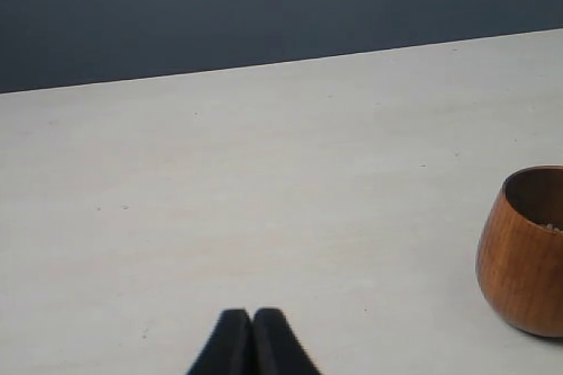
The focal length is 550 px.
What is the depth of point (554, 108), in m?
0.534
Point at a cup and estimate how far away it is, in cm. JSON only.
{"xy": [547, 251], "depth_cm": 27.2}
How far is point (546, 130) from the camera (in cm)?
50.4
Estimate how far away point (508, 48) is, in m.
0.661
